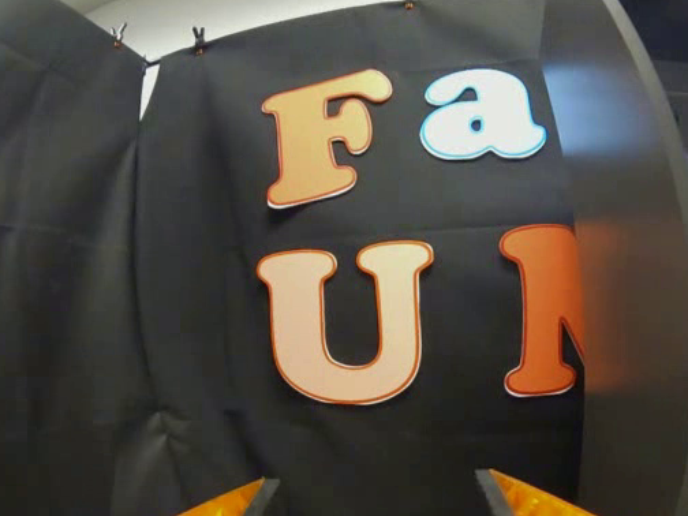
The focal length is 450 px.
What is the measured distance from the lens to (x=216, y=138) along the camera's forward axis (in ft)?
3.011

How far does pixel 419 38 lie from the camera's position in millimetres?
844

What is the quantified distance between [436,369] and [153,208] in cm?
68.1

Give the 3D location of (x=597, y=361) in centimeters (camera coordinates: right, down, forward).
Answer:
(31.6, 14.4, 46.7)

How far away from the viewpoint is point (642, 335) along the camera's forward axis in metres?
0.318

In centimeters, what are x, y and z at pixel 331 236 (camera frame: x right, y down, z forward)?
(-2.4, -4.3, 77.9)

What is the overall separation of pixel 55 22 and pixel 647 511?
4.273 ft

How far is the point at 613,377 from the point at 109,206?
934 millimetres

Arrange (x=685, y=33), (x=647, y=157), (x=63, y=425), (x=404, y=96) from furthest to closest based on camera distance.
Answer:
(x=404, y=96)
(x=63, y=425)
(x=685, y=33)
(x=647, y=157)

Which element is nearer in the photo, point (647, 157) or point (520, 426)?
point (647, 157)

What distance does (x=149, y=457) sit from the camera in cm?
71.8

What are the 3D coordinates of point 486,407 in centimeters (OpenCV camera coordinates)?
(22.7, 27.1, 63.4)

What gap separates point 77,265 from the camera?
0.714 metres

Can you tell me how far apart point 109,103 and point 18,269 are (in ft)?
1.652

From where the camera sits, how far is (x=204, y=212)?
2.833 ft

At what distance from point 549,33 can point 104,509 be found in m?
1.134

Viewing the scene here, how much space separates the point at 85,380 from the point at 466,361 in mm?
669

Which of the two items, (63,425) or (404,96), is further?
(404,96)

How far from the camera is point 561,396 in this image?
0.598 metres

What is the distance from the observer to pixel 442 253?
27.78 inches

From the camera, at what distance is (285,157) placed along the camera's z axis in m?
0.848

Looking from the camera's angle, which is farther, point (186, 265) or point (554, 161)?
point (186, 265)

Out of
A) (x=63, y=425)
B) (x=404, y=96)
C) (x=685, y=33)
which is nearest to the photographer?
(x=685, y=33)
